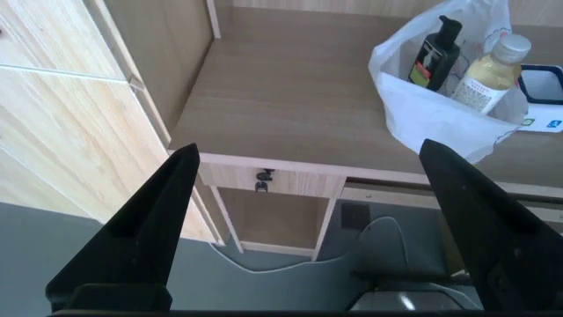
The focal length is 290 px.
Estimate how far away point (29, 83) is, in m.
0.483
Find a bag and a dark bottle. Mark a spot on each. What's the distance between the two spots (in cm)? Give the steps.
Bag: at (425, 115), depth ≈ 43.5 cm
Dark bottle: at (438, 54), depth ≈ 51.4 cm
Offset across the image ≈ 13.9 cm
Depth offset = 51.4 − 43.5 = 7.9 cm
Distance = √(offset across the image² + depth offset²) = √(13.9² + 7.9²) = 16.0 cm
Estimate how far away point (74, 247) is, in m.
1.162
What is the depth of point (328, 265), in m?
1.086
